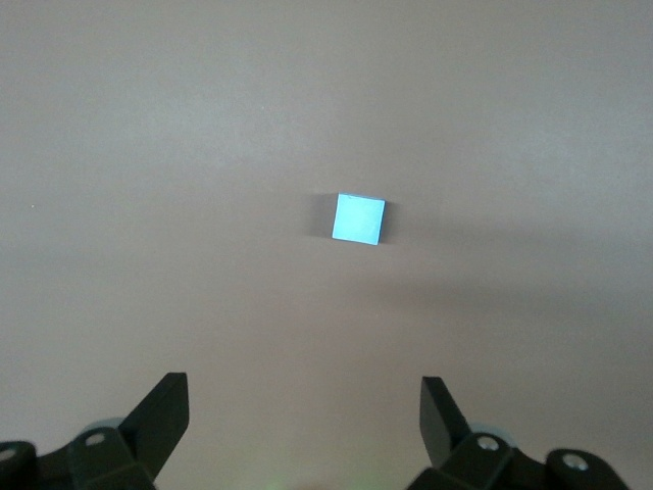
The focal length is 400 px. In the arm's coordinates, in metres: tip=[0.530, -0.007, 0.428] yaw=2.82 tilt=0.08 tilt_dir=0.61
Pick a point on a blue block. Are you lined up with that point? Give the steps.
Blue block: at (359, 214)
Going straight down, the gripper lands at: (336, 248)
Gap right in the picture ≈ 0.033 m
Gap up in the picture ≈ 0.053 m
Picture right, in the arm's axes = (cos(yaw), sin(yaw)) = (cos(2.82), sin(2.82)) = (-0.949, 0.316)
Picture up, in the arm's axes = (-sin(yaw), cos(yaw)) = (-0.316, -0.949)
Move = gap right × picture right + gap up × picture up = 0.033 × (-0.949, 0.316) + 0.053 × (-0.316, -0.949) = (-0.048, -0.040) m
Goal = tip + move = (0.530, -0.007) + (-0.048, -0.040) = (0.482, -0.047) m
Length of the move = √((-0.048)² + (-0.040)²) = 0.062 m
Lined up (within 0.02 m)? 0.062 ≥ 0.02, so no
